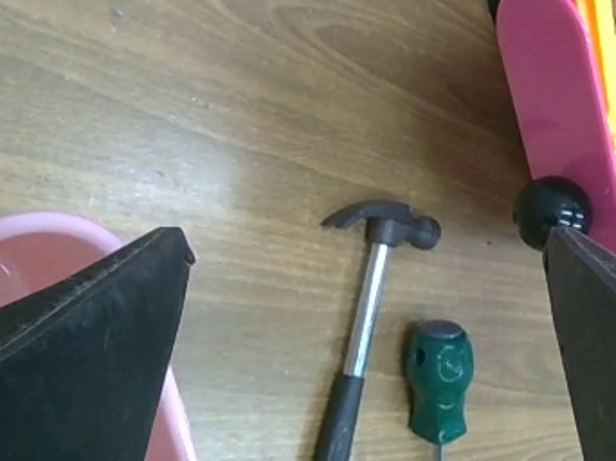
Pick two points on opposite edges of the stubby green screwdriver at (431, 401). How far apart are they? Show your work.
Physical span ≈ 2.8 cm
Opposite edges: (409, 401), (465, 401)
Span in pixels = 465 - 409 = 56 px
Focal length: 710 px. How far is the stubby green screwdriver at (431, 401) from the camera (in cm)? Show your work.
Depth = focal length * physical span / span in pixels = 710 * 2.8 / 56 = 35.5 cm
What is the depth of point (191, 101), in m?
0.292
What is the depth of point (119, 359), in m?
0.115
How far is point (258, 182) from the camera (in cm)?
31.3
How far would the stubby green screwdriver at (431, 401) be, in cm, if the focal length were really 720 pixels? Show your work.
Depth = focal length * physical span / span in pixels = 720 * 2.8 / 56 = 36.0 cm
